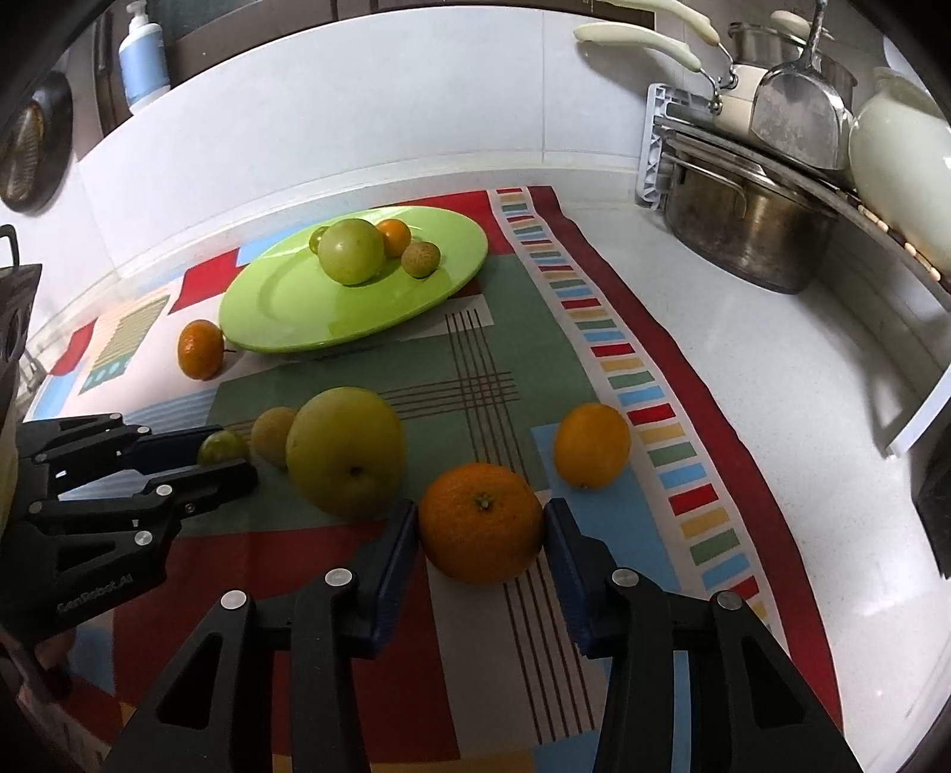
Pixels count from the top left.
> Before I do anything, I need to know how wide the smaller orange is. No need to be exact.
Best guess: 31mm.
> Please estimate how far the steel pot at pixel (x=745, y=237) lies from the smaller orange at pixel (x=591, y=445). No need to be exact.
Around 282mm, point to point.
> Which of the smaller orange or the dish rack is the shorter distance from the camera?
The smaller orange.
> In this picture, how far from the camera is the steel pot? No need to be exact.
Estimated at 241mm.
